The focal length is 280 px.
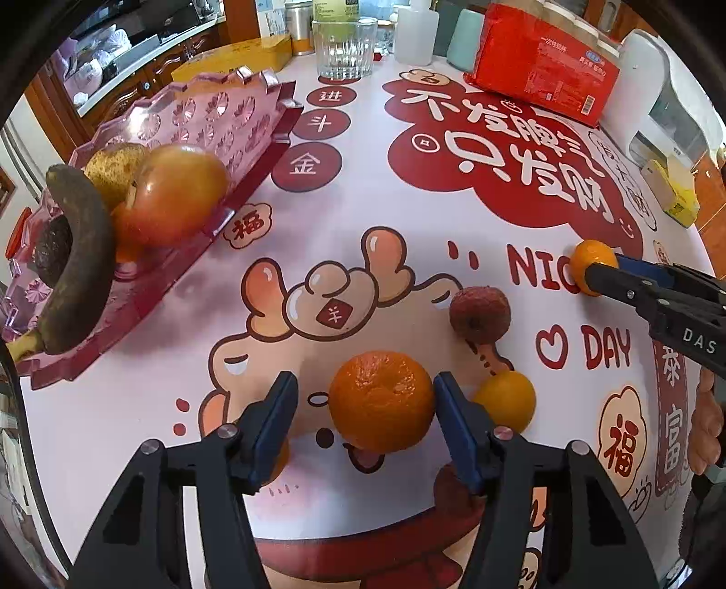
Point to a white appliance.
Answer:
(671,104)

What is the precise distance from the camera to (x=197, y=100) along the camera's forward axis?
0.551 feet

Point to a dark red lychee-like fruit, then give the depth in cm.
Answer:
(480, 314), 12.7 cm

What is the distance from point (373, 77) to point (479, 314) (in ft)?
1.118

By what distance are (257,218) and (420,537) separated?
0.217 meters

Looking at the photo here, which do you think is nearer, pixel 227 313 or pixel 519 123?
pixel 227 313

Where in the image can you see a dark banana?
[79,267]

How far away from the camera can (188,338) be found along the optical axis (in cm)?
14.1

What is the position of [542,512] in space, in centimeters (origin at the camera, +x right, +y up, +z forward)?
(10.9, -12.4, 10.7)

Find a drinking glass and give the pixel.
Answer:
(344, 47)

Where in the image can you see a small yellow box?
[671, 192]

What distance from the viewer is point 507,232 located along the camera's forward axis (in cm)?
17.8

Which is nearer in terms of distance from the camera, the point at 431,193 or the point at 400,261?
the point at 400,261

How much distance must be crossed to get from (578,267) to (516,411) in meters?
0.121

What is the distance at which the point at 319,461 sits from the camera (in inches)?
4.76

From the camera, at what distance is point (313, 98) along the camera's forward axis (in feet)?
0.795

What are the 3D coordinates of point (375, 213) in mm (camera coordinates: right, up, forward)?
(9, 62, 177)

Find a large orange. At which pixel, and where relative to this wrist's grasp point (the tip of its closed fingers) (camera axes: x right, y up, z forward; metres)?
(380, 401), offset (0.007, 0.000, -0.032)

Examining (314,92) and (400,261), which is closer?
(400,261)

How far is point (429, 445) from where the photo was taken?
4.94 inches

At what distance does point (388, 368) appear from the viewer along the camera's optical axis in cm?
10.6

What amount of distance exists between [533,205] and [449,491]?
21.9cm

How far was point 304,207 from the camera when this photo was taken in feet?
0.583
